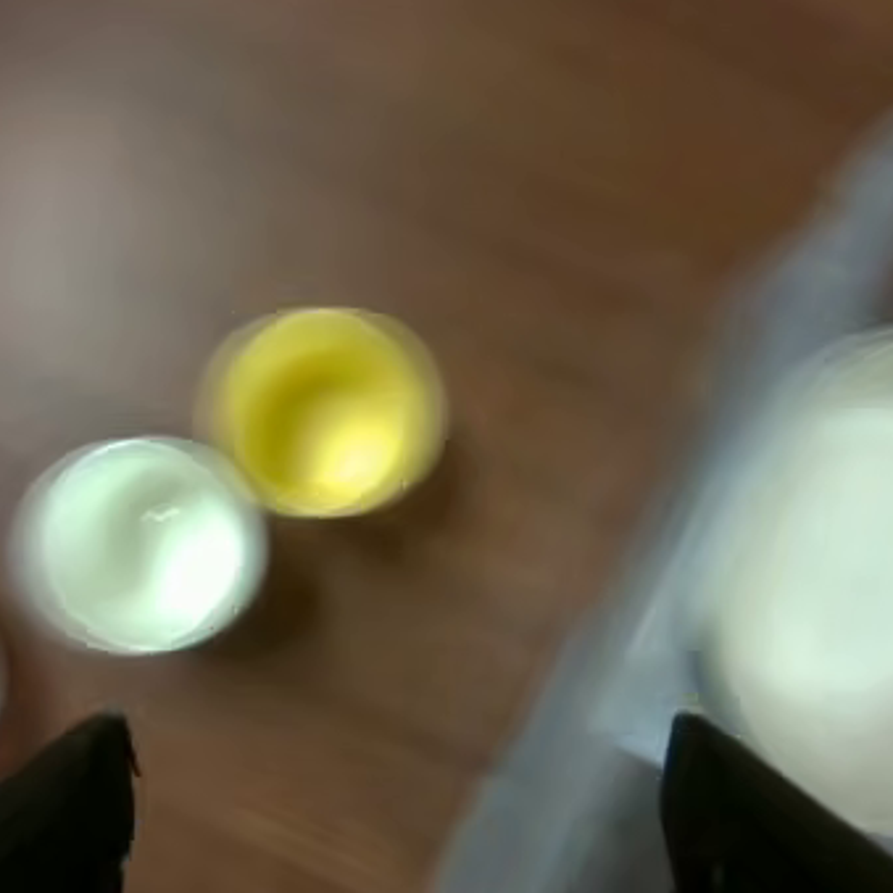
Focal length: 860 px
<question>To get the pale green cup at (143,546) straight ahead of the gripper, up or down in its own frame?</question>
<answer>Down</answer>
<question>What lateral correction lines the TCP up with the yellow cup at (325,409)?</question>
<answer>Left 4 centimeters</answer>
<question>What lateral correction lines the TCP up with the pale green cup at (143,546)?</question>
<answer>Left 12 centimeters</answer>
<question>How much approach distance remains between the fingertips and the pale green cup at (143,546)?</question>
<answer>About 25 centimeters</answer>
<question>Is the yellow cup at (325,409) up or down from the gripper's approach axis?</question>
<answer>Down</answer>
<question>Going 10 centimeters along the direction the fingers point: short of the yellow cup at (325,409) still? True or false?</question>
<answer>True</answer>
